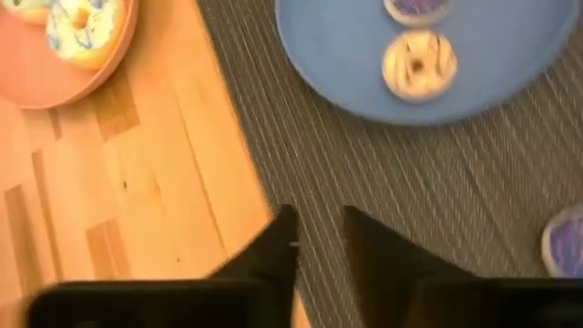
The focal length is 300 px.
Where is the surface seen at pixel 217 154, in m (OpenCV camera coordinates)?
(-0.065, -0.012, 0.253)

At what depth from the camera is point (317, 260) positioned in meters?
0.225

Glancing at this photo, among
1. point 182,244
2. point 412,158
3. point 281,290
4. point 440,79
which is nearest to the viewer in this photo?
point 281,290

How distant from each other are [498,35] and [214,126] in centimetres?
22.5

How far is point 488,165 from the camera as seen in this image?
0.678 feet

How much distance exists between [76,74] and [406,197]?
0.324 metres

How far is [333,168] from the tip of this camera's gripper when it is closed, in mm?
123

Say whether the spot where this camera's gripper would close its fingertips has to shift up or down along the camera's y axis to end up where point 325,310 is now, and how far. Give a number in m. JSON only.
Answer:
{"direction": "down", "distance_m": 0.087}

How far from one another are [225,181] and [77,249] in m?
0.160

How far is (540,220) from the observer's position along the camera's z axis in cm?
19.6

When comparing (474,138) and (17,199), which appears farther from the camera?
(17,199)

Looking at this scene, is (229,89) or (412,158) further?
(229,89)

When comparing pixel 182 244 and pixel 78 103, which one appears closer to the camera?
pixel 182 244

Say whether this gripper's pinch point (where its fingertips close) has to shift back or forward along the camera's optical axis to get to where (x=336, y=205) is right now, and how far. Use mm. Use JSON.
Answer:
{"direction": "forward", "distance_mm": 117}

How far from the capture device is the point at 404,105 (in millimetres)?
202

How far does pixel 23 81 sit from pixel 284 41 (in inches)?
11.10

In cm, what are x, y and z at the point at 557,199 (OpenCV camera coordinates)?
(17.5, 2.1, 19.5)

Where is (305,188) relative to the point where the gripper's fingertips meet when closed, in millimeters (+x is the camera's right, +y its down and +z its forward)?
(-1, -3, 124)

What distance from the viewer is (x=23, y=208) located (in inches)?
11.58

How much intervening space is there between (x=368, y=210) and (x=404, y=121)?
0.071m

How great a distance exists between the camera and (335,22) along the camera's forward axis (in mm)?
232

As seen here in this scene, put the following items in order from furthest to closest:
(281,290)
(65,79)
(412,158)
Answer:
1. (65,79)
2. (412,158)
3. (281,290)

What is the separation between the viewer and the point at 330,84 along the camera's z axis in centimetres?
21.0

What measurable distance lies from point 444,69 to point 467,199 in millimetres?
90

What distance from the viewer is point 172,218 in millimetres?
256

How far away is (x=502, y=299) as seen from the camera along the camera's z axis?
36 millimetres

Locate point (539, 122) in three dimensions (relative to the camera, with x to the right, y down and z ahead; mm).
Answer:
(169, -32, 203)
